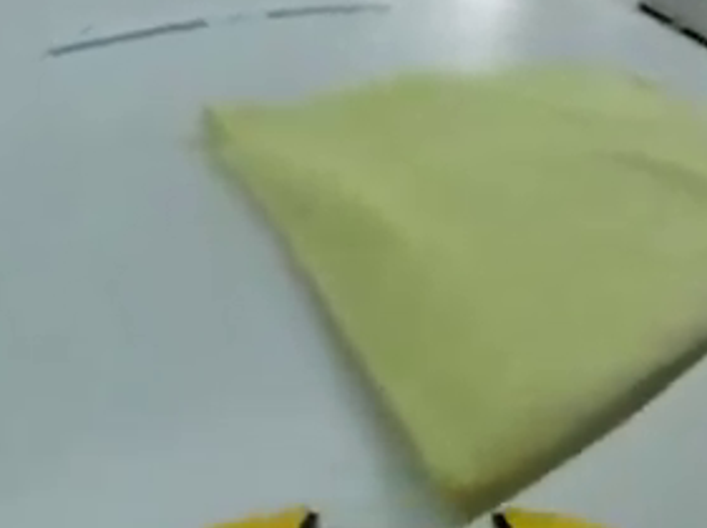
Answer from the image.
Question: Please verify whether the lens is less than 100 millimeters from the surface at <514, 365>.
Answer: no

Question: what is distance of the surface at <640, 318> to the camera
Answer: 185 millimeters

Question: I want to know how far the surface at <464, 232> is from the camera.
Answer: 208 millimeters

Question: Find the depth of the surface at <549, 220>.
Answer: 221 millimeters

Question: What distance is the surface at <592, 114> from the camera at?
Answer: 305 millimeters

